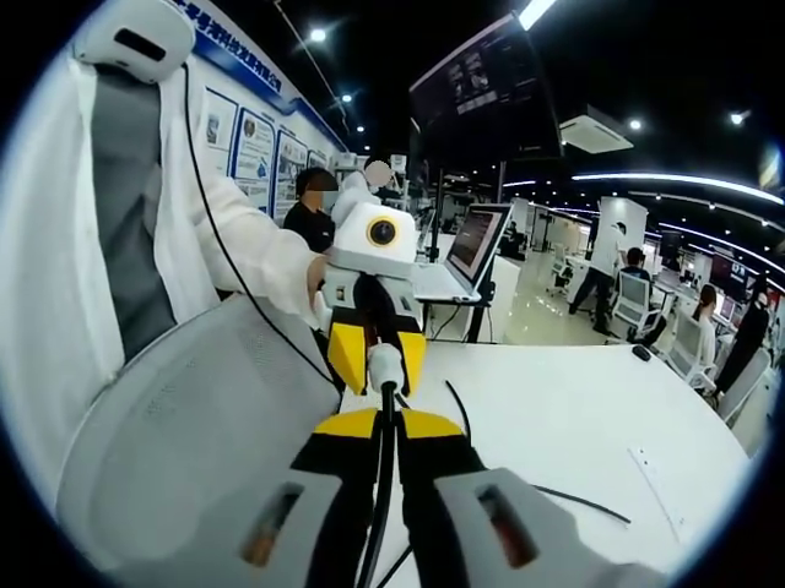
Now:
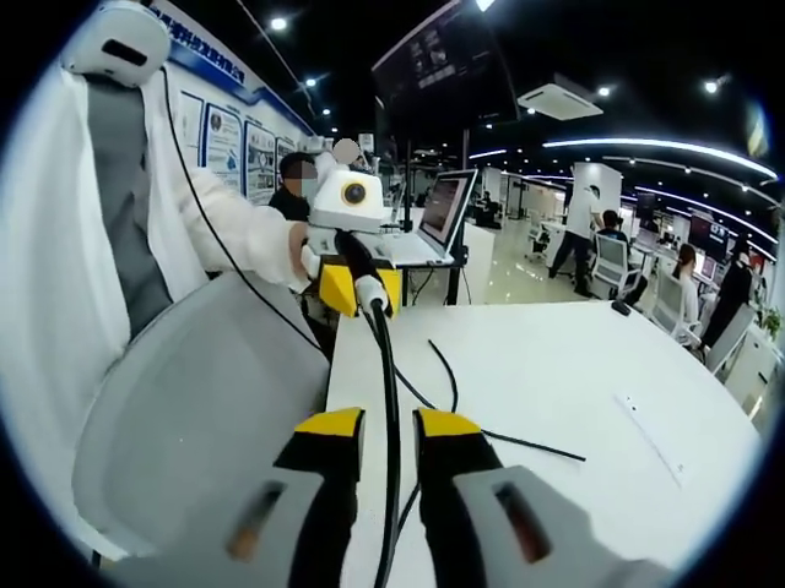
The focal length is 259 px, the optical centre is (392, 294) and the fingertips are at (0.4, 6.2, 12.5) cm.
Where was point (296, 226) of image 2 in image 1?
[316, 259]
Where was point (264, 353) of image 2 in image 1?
[271, 384]
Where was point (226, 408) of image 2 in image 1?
[225, 439]
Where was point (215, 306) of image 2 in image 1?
[222, 332]
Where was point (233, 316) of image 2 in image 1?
[242, 342]
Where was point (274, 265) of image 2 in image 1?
[289, 295]
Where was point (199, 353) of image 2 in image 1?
[200, 381]
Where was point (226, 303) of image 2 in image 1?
[235, 328]
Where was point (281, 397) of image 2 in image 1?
[285, 430]
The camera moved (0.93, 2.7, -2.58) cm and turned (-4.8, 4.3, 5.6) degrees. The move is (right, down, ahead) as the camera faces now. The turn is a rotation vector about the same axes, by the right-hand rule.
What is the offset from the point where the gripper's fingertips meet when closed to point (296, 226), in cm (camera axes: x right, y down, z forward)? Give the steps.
Same point in image 1: (316, 259)
Lens distortion: too large to triangulate
Estimated depth ≈ 30.3 cm
Right of the camera ≈ -12.1 cm
Down from the camera ≈ -8.7 cm
From the fingertips = (right, down, depth) − fingertips = (-12.1, -8.7, 30.3) − (0.4, 6.2, 12.5) = (-12.5, -14.9, 17.8) cm
Between the fingers? no
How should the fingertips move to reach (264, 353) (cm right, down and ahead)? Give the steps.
Same point in image 1: (271, 384)
Lens distortion: too large to triangulate
Estimated depth ≈ 32.0 cm
Right of the camera ≈ -17.7 cm
Down from the camera ≈ 8.1 cm
From the fingertips = (right, down, depth) − fingertips = (-17.7, 8.1, 32.0) − (0.4, 6.2, 12.5) = (-18.1, 1.9, 19.5) cm
Between the fingers? no
